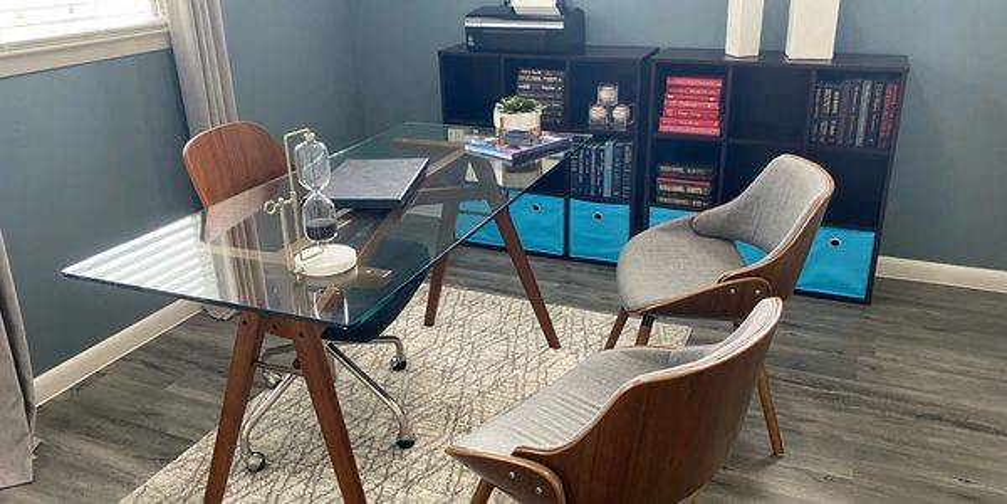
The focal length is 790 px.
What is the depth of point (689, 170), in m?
3.15
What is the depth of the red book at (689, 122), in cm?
306.1
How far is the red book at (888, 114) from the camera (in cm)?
277.7
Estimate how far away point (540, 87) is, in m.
3.30
